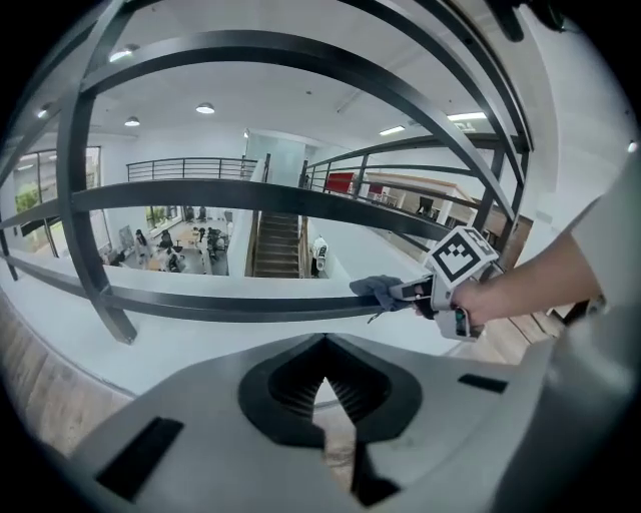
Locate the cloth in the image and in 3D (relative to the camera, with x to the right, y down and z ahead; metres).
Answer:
(379, 292), at (0.114, 0.073, 0.294)

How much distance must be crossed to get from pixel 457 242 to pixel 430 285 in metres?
0.085

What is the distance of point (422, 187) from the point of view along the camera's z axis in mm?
1164

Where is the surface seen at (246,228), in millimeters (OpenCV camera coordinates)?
(-1672, -607, 3078)

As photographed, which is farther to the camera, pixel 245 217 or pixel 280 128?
pixel 280 128

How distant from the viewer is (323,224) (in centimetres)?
267.0

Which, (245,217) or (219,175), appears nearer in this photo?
(245,217)

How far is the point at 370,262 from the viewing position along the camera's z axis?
132.5 centimetres

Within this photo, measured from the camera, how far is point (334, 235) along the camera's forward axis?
216.3 cm

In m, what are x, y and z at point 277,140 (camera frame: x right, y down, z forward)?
(-2.069, -5.303, 5.759)

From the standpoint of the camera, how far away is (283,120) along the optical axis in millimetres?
4307

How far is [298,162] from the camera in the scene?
650.1 centimetres

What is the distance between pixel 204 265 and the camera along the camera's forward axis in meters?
3.976

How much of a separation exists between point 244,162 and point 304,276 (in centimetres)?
494.0

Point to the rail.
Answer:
(200,304)

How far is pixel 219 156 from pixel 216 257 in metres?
3.887

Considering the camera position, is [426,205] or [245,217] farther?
[426,205]

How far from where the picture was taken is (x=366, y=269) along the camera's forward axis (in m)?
1.364

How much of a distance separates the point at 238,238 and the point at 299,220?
2.825 meters
